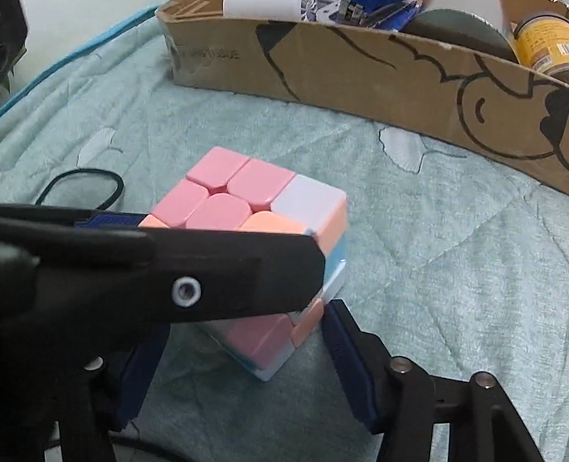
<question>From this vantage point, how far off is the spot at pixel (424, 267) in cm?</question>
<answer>13.3 centimetres</answer>
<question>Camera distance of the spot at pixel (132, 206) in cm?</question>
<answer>18.1 centimetres</answer>
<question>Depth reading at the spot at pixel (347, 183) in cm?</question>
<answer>16.3 centimetres</answer>
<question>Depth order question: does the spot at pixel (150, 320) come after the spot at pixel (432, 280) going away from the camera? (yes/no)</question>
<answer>No</answer>
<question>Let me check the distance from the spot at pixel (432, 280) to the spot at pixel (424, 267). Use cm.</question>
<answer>0.7 centimetres</answer>
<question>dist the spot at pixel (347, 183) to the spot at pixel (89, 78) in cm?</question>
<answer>34.0 centimetres</answer>
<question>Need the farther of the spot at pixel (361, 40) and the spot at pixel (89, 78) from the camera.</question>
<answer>The spot at pixel (89, 78)</answer>
